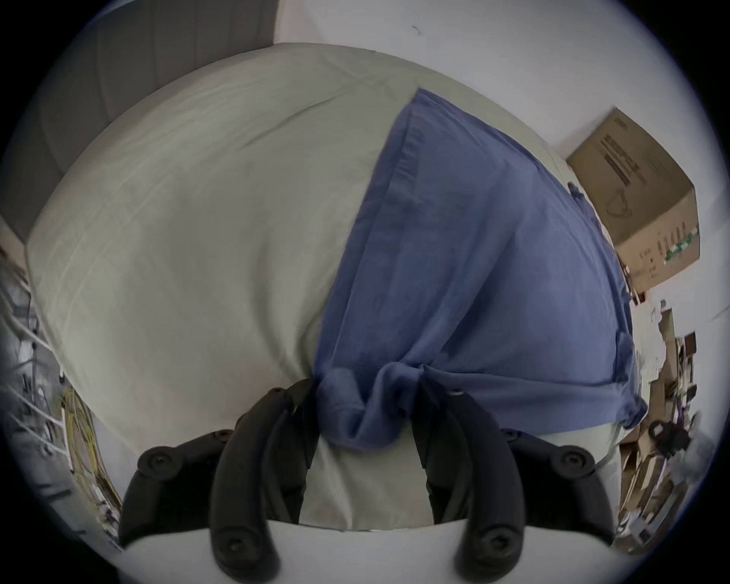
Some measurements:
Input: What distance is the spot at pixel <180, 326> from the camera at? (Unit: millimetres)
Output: 84 millimetres
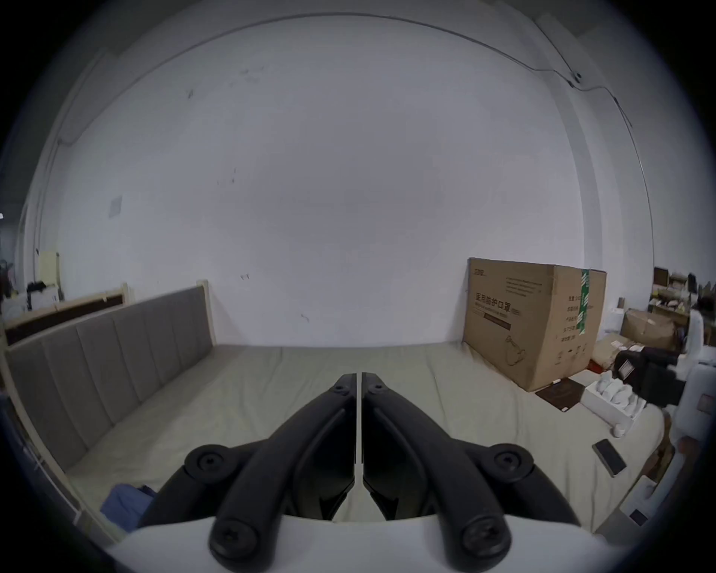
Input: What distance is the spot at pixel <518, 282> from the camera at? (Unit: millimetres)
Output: 740 millimetres
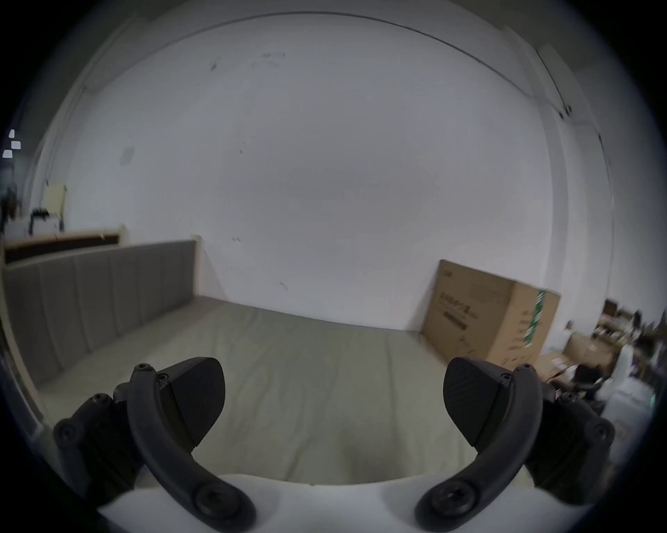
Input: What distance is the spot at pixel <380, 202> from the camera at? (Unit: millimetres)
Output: 1088 millimetres
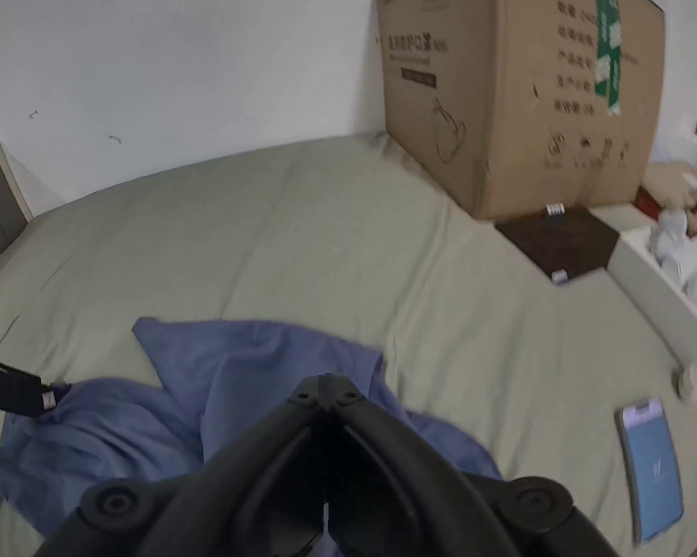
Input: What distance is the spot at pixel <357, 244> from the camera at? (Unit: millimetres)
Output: 479 millimetres
